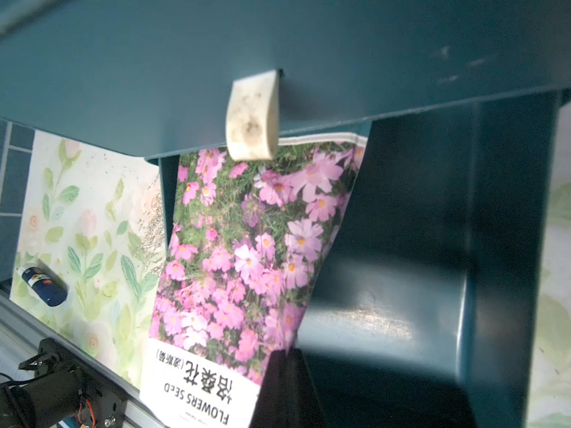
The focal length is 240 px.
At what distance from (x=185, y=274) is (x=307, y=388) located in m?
0.094

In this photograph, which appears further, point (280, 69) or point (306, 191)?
point (306, 191)

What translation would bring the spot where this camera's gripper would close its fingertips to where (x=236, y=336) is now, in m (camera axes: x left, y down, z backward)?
(0.023, 0.004, -0.024)

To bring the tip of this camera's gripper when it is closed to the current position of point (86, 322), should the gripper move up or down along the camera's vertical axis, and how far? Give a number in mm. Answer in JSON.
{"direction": "down", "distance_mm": 108}

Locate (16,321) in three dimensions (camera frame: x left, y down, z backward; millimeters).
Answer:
(505, 187, -431)

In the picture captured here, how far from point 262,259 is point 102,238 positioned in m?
0.373

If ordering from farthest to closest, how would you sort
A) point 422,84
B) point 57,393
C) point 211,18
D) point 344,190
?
point 57,393 → point 344,190 → point 422,84 → point 211,18

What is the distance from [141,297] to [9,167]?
0.419m

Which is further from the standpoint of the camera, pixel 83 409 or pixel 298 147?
pixel 83 409

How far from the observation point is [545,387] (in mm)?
190

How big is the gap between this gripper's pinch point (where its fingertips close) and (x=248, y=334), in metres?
0.026

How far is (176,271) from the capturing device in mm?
141

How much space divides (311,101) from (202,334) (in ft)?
0.390

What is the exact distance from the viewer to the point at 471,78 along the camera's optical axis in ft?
0.222

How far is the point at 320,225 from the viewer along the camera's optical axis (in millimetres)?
103

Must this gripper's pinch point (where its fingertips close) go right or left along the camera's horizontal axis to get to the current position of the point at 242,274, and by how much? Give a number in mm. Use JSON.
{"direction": "left", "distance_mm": 20}

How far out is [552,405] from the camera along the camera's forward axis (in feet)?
0.617

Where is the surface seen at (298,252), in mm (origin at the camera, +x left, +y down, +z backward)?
(-6, 16, -105)

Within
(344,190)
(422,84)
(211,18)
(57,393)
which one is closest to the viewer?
(211,18)

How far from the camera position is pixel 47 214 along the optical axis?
0.417 m

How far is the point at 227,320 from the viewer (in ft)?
0.399

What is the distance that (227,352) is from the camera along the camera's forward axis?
118 millimetres

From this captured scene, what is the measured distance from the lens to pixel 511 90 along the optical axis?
0.073m

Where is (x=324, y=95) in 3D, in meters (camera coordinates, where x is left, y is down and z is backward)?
(-0.012, -0.034, -0.076)

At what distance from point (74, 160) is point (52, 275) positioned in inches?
7.45

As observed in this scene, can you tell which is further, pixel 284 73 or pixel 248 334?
pixel 248 334

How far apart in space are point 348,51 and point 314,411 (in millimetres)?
86
